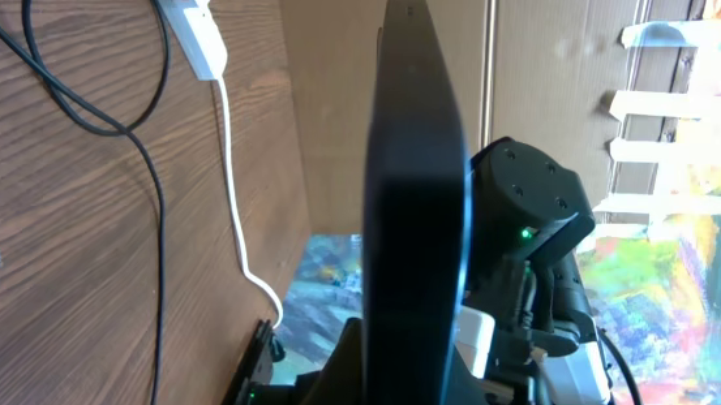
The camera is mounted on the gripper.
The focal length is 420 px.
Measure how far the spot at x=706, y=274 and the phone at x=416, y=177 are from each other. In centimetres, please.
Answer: 131.4cm
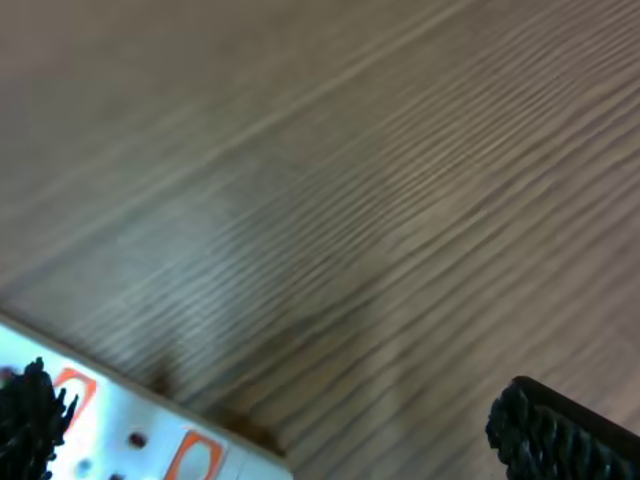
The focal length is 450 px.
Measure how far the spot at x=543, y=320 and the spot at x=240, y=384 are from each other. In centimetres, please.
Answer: 15.0cm
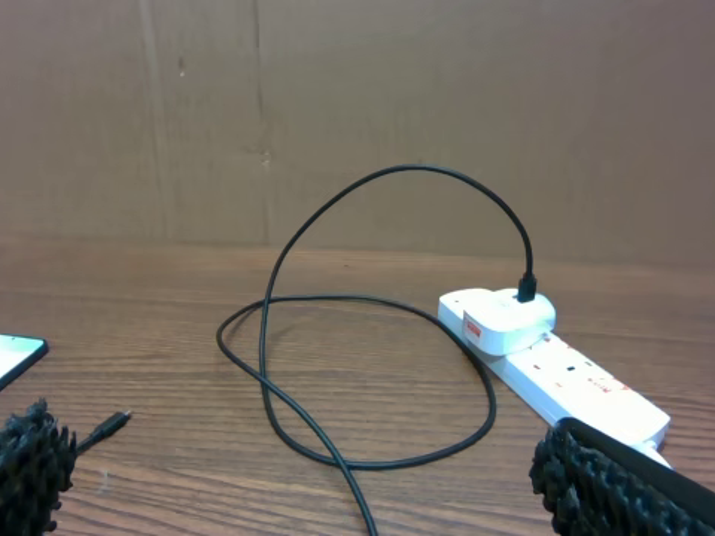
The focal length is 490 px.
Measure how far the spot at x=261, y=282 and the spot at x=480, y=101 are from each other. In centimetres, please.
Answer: 31.9cm
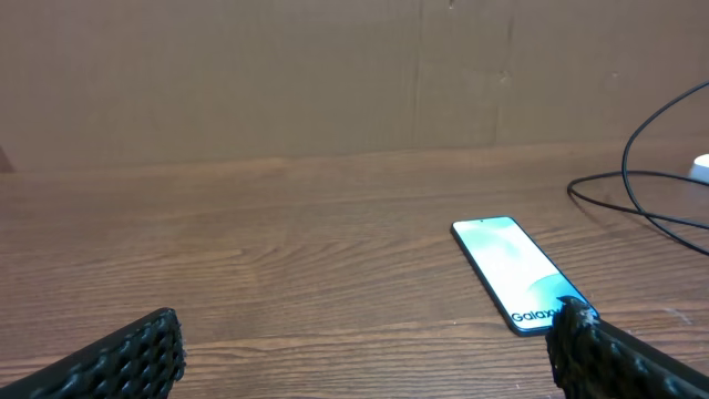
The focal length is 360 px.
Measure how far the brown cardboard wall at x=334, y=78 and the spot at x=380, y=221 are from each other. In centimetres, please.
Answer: 25.6cm
